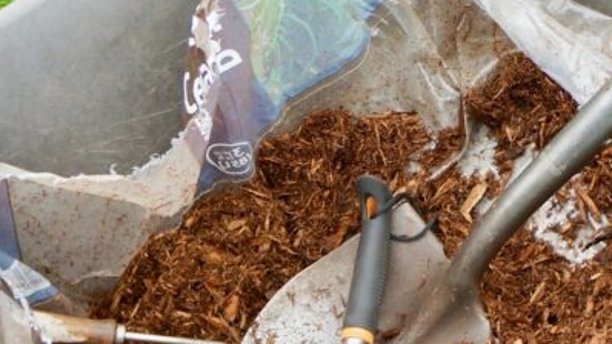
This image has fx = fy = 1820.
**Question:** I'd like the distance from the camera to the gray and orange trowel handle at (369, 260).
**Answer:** 5.0 feet

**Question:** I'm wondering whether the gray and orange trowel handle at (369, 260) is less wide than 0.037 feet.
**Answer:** no

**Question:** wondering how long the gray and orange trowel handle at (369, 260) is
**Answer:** 0.4 feet

